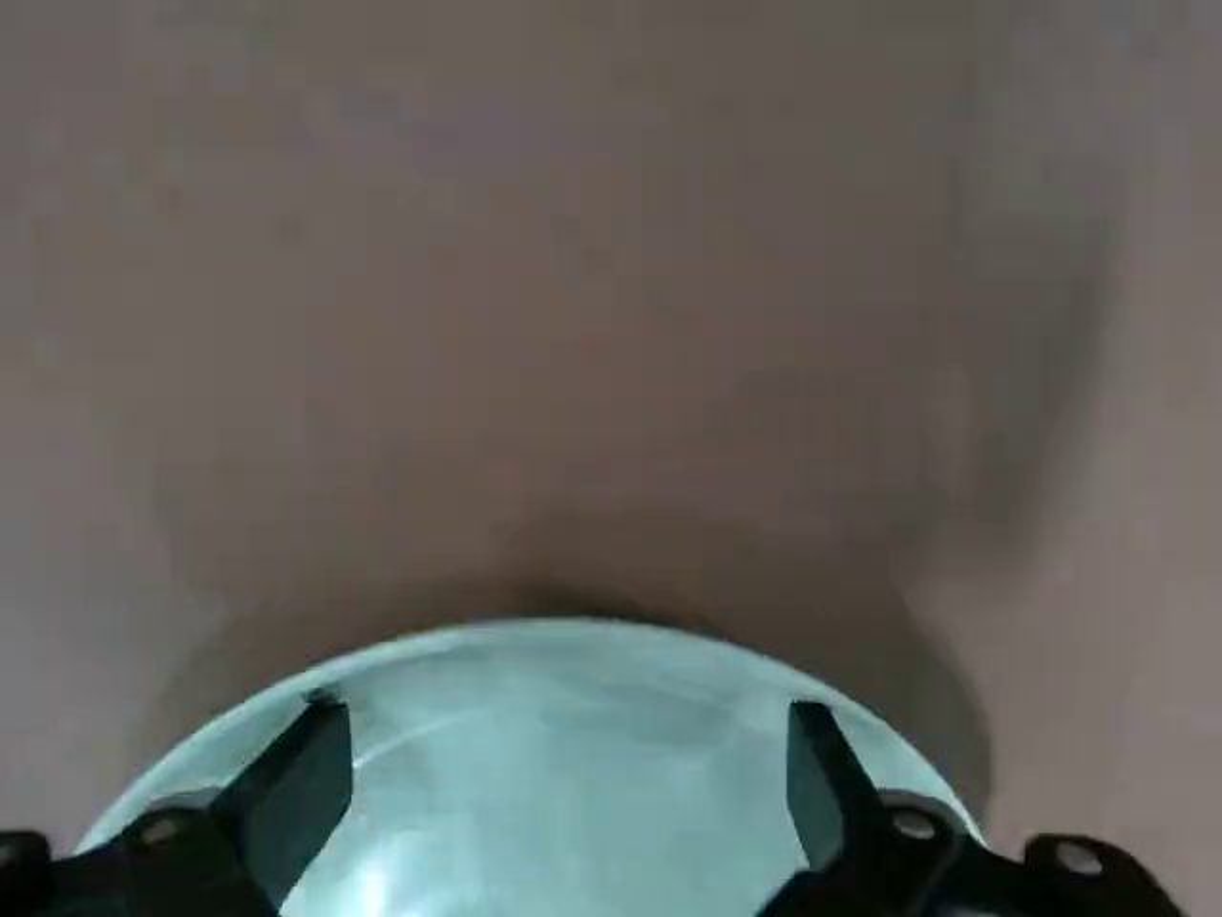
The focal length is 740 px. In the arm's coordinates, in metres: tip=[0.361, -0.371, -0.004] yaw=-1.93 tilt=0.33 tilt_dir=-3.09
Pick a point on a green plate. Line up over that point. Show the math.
Green plate: at (556, 767)
Spot straight below the gripper: (575, 709)
Error right in the image ~ -0.005 m
Error up in the image ~ -0.009 m
Image right, in the arm's axes = (cos(yaw), sin(yaw)) = (cos(-1.93), sin(-1.93)) = (-0.352, -0.936)
Image up, in the arm's axes = (-sin(yaw), cos(yaw)) = (0.936, -0.352)
Move = error right * image right + error up * image up = -0.005 * (-0.352, -0.936) + (-0.009) * (0.936, -0.352) = (-0.007, 0.008) m
Goal = tip + move = (0.361, -0.371) + (-0.007, 0.008) = (0.354, -0.363) m
Length of the move = sqrt((-0.007)**2 + 0.008**2) = 0.011 m
Lined up already (within 0.02 m)? 0.011 < 0.02, so yes
